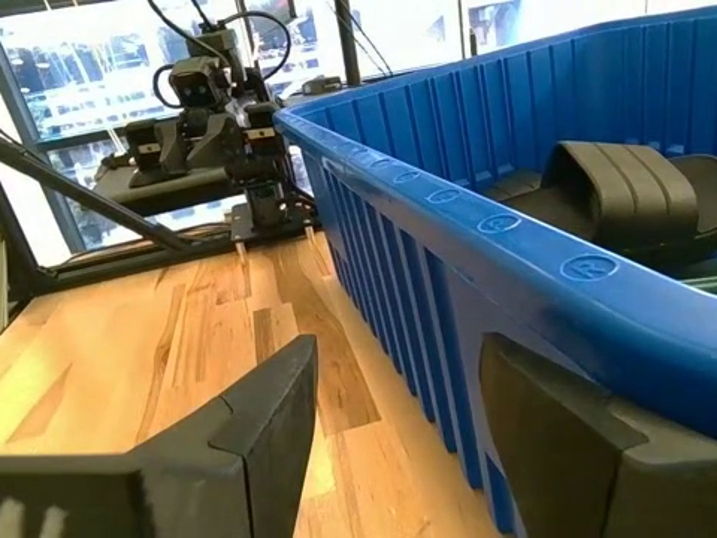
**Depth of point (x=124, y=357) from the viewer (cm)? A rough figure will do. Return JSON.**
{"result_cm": 49}

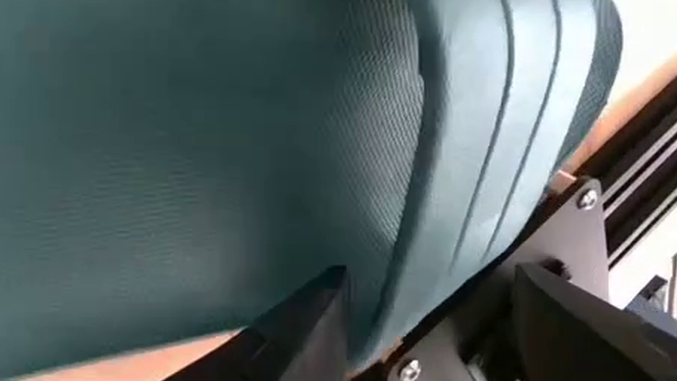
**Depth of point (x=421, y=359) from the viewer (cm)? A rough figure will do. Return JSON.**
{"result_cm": 19}

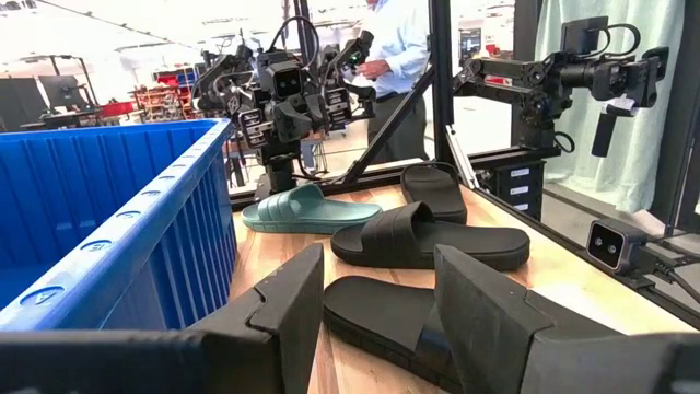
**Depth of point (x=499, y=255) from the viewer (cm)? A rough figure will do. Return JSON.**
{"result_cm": 42}

